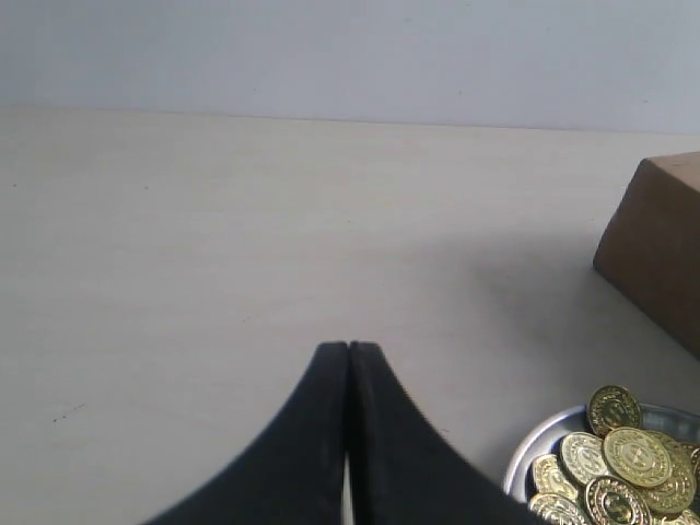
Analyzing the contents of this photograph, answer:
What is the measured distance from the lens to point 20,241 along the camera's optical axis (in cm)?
42.2

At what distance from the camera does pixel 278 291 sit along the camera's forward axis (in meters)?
0.400

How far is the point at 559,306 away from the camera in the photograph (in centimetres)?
41.5

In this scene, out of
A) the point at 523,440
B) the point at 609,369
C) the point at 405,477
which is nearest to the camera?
the point at 405,477

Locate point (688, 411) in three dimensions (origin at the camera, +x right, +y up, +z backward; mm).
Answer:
(214, -109, -341)

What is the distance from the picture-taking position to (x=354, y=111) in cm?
66.0

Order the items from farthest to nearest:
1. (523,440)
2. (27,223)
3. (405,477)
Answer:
(27,223) > (523,440) > (405,477)

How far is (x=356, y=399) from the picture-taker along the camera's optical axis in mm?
95

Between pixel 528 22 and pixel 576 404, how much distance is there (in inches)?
17.85

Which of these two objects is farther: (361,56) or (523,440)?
(361,56)

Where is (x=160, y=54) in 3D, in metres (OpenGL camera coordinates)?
(-0.206, 0.202, -0.595)

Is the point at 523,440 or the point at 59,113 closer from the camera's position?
the point at 523,440

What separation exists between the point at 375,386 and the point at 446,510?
34 millimetres

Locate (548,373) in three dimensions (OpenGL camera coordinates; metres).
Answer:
(0.132, -0.089, -0.357)

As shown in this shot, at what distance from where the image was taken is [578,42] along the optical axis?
0.641 m

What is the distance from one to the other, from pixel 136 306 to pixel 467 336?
0.760 ft

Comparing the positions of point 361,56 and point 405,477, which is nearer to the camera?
point 405,477

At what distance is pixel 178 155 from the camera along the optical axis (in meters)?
0.561

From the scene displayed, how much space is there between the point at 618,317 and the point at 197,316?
310 mm

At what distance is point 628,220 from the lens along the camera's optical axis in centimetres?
41.4

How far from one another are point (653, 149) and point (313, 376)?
0.713m

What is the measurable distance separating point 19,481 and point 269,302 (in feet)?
0.580

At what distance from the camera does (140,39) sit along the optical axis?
58.3 cm
